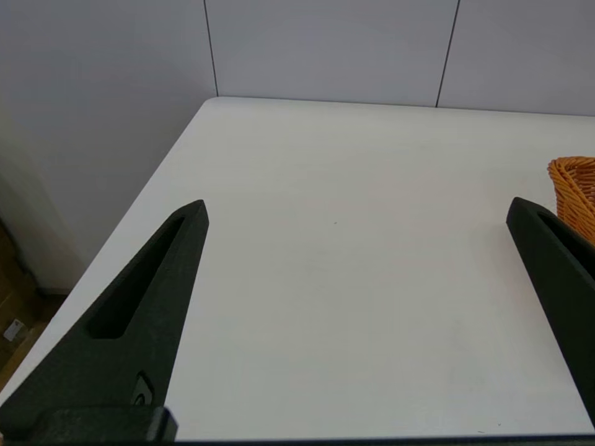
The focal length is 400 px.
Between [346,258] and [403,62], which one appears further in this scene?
[403,62]

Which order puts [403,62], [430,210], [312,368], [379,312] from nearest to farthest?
[312,368], [379,312], [430,210], [403,62]

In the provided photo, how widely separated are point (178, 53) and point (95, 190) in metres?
0.377

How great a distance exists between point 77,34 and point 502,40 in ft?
2.285

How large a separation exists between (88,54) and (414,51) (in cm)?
54.7

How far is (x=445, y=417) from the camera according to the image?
0.919 ft

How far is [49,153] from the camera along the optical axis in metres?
0.846

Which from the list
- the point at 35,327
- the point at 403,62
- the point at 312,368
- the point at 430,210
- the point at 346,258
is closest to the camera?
the point at 312,368

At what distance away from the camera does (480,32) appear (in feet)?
2.044

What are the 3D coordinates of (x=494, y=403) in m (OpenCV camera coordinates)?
(0.150, 0.137, 0.287)

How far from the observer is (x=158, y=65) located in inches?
27.77

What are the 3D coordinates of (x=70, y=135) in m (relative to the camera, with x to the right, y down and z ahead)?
(-0.436, -0.168, 0.815)

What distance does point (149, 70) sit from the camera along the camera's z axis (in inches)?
28.03

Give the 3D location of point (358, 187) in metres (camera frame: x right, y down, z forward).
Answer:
(0.079, -0.045, 0.507)

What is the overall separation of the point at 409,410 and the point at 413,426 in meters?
0.012

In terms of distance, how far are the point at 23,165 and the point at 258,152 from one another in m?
0.592

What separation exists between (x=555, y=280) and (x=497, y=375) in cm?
25.6

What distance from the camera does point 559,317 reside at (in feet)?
0.301

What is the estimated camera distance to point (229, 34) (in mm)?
660

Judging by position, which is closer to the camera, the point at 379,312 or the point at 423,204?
the point at 379,312

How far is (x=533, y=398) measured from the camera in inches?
11.40

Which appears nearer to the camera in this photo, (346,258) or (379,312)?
(379,312)

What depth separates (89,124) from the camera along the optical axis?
2.602 ft
